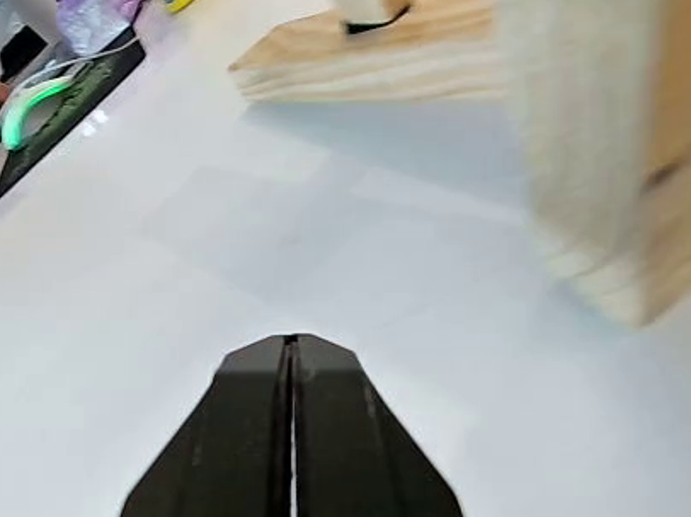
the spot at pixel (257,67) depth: 26.8 cm.
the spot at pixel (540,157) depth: 10.9 cm.
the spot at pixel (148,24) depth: 65.2 cm.
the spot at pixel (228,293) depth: 19.2 cm.
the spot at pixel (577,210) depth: 11.1 cm.
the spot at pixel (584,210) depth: 11.1 cm.
